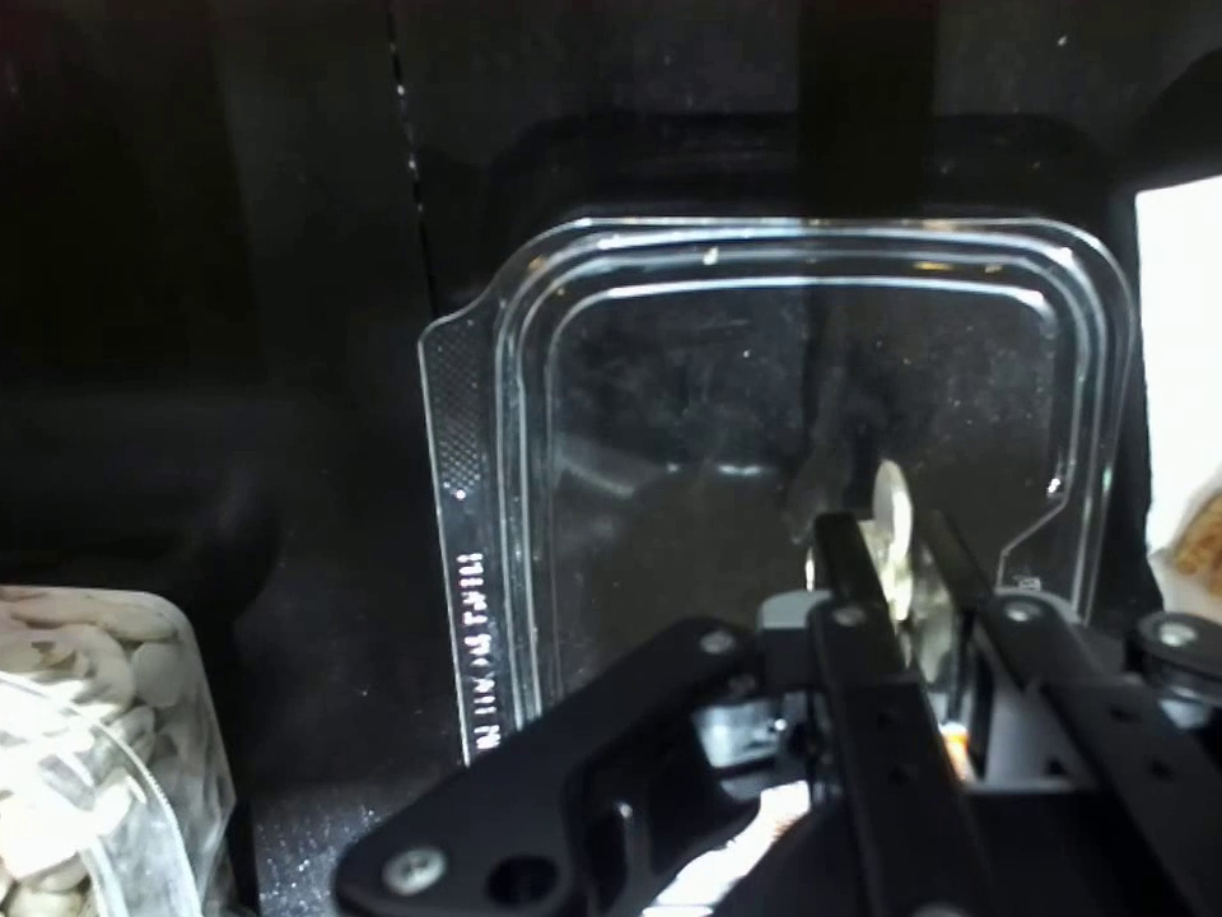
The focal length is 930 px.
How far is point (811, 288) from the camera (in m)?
0.183
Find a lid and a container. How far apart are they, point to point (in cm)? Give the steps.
Lid: pixel (694, 367), depth ≈ 18.7 cm
Container: pixel (60, 736), depth ≈ 14.4 cm
Gap across the image ≈ 11.5 cm
Depth gap = 18.7 - 14.4 = 4.3 cm
Straight-line distance = √(gap across the image² + depth gap²) = √(11.5² + 4.3²) = 12.3 cm
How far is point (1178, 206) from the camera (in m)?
0.183
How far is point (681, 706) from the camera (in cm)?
10.7
